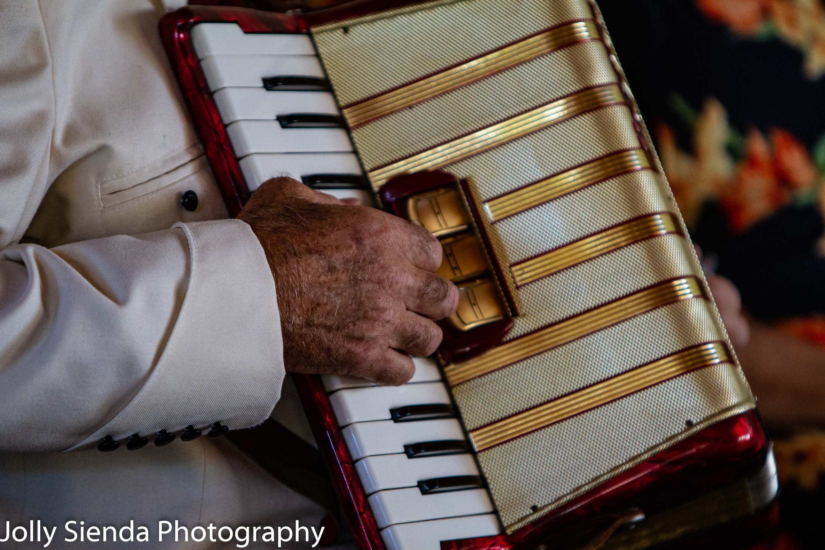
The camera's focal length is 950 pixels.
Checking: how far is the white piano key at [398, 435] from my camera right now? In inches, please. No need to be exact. about 23 inches
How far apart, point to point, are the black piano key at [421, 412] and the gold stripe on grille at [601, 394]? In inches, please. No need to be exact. about 4 inches
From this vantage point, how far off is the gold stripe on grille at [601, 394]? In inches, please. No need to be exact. about 23 inches
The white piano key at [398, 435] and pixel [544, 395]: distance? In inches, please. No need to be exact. about 4 inches
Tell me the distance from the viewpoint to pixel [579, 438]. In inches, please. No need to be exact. about 23 inches
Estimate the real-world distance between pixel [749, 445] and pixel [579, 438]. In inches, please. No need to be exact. about 4 inches
